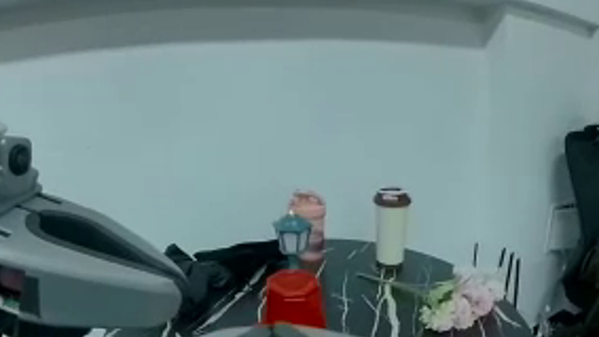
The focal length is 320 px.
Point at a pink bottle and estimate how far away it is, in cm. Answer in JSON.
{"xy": [305, 204], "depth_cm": 80.0}
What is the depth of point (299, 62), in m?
0.905
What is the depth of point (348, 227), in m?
1.020
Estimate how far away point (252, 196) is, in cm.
94.0
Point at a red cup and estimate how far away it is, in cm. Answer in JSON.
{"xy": [291, 291], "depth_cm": 26.0}
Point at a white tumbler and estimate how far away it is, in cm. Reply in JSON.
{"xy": [390, 204], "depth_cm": 70.4}
